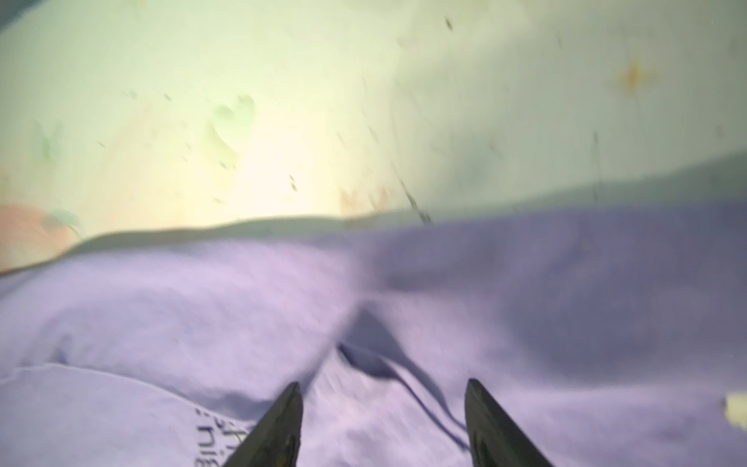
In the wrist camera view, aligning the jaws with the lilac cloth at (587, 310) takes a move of 0.092 m to the right and 0.012 m up.
